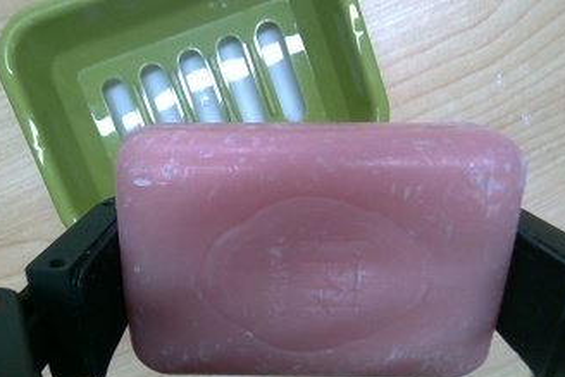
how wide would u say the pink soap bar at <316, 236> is 49 mm
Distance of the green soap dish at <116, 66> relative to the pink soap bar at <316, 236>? 129 mm
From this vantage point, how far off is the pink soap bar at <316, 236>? 66 mm
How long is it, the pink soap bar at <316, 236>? 73 mm
